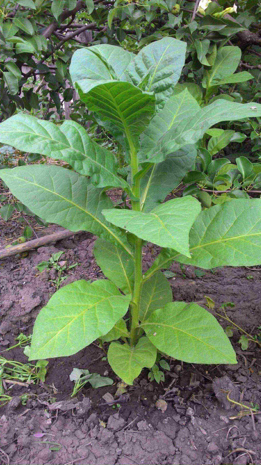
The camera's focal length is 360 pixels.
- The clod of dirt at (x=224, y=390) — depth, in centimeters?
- 78.8 centimeters.
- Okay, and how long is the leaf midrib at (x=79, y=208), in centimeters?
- 33.5 centimeters.
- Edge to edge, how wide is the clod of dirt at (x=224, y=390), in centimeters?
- 5.0 centimeters.
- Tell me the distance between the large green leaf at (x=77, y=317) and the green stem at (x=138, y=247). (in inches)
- 8.0 inches.
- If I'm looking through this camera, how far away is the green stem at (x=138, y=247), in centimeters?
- 79.1 centimeters.
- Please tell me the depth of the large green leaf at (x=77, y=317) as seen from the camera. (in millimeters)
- 689 millimeters.
